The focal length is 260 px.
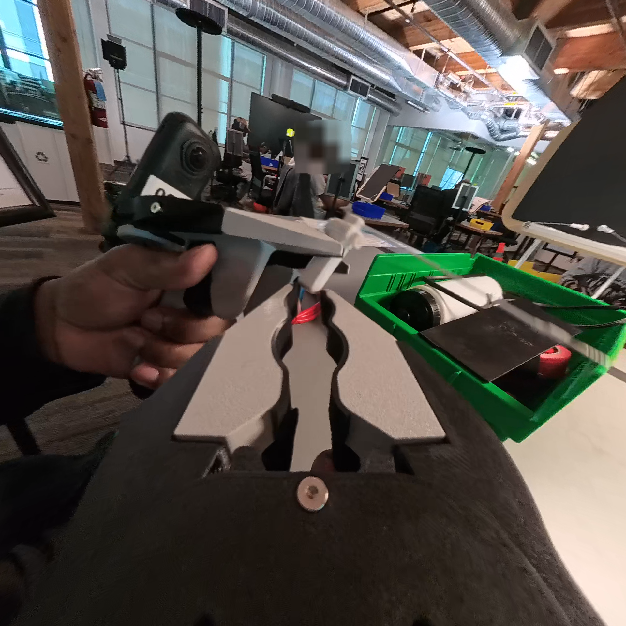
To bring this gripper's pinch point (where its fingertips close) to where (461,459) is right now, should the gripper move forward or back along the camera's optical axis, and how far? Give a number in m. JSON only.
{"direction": "back", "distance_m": 0.092}

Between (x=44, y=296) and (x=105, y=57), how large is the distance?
569.6 cm

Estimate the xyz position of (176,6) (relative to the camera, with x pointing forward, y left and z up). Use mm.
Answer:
(4219, 2197, 4926)

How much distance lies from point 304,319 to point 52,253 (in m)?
2.615

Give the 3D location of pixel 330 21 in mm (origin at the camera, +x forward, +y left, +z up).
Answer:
(3923, -256, 4361)

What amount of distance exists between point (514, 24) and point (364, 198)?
8.221 feet

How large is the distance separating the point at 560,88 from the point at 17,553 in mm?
6701

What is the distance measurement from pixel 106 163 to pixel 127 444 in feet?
20.019

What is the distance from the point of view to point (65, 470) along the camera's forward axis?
0.927ft

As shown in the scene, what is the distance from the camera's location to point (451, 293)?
0.318 meters

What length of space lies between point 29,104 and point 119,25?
2.264 m

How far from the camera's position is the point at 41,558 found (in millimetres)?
206

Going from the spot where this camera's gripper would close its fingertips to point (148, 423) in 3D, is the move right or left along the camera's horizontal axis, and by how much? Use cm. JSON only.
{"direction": "left", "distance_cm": 3.9}

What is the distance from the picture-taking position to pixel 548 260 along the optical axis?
15.928 ft

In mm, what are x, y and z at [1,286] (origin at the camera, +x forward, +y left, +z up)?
(1542, 1829, 156)

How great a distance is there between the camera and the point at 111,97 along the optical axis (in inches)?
170.44

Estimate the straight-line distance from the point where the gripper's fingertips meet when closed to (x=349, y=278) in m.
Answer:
0.366

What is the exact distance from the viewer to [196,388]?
0.249 feet

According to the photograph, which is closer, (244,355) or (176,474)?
(176,474)

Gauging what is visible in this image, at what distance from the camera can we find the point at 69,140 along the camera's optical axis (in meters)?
2.065

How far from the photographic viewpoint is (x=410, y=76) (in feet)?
16.356

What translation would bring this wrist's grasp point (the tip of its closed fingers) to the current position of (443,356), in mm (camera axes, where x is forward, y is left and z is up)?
(95, -126, -56)

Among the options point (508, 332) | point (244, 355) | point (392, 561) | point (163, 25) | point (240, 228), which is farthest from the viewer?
point (163, 25)

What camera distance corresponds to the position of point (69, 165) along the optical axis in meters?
2.822

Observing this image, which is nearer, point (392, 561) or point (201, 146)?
point (392, 561)

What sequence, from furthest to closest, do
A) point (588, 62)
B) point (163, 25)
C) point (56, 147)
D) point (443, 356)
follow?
point (163, 25), point (588, 62), point (56, 147), point (443, 356)

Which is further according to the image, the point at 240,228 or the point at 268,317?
the point at 240,228
